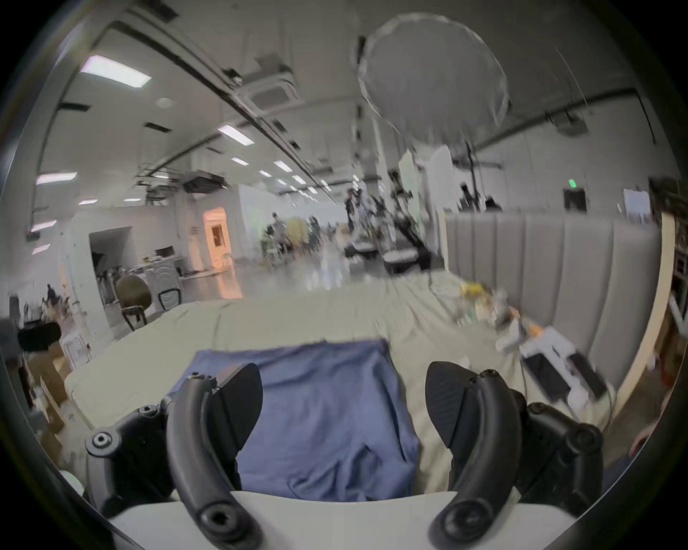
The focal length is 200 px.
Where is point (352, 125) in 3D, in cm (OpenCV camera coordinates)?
(33.2, -582.5, 650.4)

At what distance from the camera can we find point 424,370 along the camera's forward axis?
0.445m

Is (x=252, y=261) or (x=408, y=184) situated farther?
(x=252, y=261)

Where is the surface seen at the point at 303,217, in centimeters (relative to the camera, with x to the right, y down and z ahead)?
(-155.3, -217.9, 743.2)

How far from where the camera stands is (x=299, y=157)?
725.0 centimetres

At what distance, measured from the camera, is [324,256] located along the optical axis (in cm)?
580.7

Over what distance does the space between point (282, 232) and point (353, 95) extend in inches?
208.87

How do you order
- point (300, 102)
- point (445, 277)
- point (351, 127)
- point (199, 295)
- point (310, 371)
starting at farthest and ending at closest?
point (351, 127) → point (199, 295) → point (300, 102) → point (445, 277) → point (310, 371)

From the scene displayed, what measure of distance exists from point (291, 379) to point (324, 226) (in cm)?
742.8

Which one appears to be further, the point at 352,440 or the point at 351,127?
the point at 351,127

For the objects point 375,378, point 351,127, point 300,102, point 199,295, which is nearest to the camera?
point 375,378

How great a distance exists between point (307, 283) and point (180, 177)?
7.144 metres

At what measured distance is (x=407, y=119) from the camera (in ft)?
3.208

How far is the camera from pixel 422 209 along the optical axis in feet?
12.054

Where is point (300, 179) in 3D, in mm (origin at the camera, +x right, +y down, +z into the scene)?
(-1730, -3740, 7307)

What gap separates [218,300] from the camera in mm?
1220

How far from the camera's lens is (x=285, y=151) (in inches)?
242.21

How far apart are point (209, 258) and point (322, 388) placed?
844.2 cm

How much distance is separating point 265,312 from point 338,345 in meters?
0.519

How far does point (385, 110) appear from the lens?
3.215 ft

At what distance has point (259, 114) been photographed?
113.34 inches

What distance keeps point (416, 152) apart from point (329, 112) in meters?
3.467

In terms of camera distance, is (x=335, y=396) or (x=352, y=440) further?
(x=335, y=396)
